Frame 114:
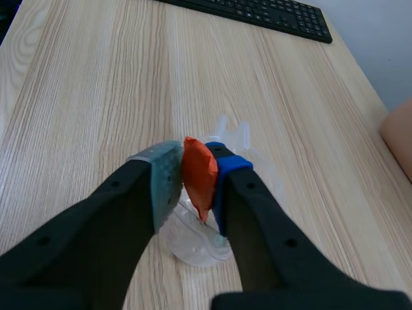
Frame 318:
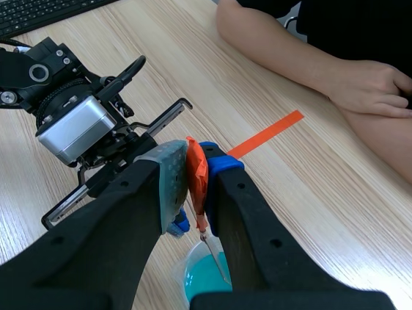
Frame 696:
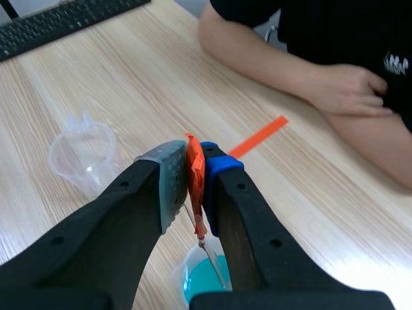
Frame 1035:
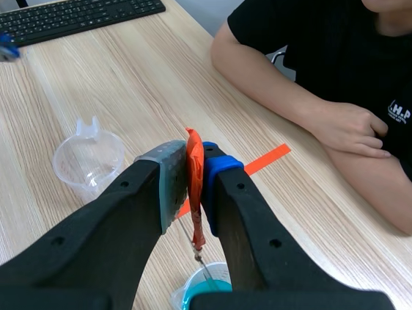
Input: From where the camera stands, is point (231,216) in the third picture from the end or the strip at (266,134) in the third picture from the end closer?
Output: point (231,216) in the third picture from the end
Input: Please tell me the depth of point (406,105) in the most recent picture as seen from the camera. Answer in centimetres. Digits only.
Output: 42.9
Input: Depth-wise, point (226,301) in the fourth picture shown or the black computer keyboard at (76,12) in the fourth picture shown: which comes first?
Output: point (226,301) in the fourth picture shown
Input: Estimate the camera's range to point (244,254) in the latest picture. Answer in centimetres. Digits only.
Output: 7.1
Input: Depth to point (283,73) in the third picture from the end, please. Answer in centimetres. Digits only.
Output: 51.3
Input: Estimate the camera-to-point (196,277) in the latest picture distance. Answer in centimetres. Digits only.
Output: 38.1
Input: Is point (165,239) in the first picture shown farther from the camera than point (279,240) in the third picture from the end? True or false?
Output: true
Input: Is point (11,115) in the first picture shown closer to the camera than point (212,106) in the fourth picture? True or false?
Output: true
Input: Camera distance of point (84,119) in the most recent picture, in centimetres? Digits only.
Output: 55.0
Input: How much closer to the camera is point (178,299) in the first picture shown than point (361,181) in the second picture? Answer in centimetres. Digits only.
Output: 18.6
